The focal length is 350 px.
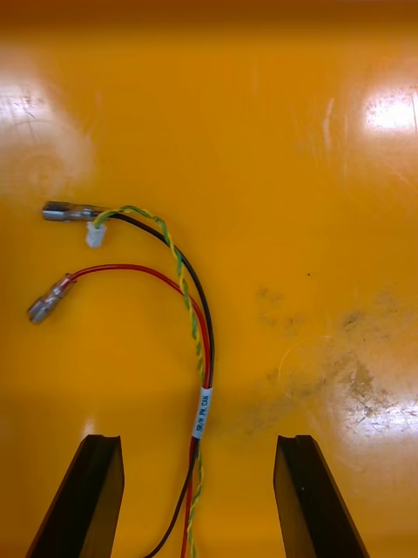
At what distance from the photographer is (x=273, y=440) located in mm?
150

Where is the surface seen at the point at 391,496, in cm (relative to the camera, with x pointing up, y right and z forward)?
(-10.2, 8.9, 16.0)

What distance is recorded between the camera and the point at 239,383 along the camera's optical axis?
0.466ft

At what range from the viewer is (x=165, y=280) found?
12.9cm

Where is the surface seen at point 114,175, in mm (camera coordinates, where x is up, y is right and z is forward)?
(36, -30, 119)

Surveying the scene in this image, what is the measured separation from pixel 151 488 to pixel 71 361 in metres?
0.071

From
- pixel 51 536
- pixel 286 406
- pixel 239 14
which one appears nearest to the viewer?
pixel 51 536

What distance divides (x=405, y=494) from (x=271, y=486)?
0.064 metres

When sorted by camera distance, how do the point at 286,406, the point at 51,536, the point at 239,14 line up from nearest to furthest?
1. the point at 51,536
2. the point at 239,14
3. the point at 286,406

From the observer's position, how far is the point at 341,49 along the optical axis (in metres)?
0.111

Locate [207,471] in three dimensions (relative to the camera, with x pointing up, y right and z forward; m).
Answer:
(-0.086, 0.003, 0.153)

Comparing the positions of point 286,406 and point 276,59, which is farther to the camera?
point 286,406

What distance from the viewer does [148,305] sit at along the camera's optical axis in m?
0.132

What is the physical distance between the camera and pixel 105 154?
11.8 centimetres

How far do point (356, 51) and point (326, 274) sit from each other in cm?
7.5

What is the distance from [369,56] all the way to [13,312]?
0.155 m

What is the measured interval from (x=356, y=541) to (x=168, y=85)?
0.432 ft

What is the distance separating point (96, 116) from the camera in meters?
0.114

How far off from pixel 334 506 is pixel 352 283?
0.259 feet

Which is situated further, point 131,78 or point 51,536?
point 131,78

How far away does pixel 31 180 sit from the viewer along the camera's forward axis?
11.9 cm

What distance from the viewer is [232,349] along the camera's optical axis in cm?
13.8
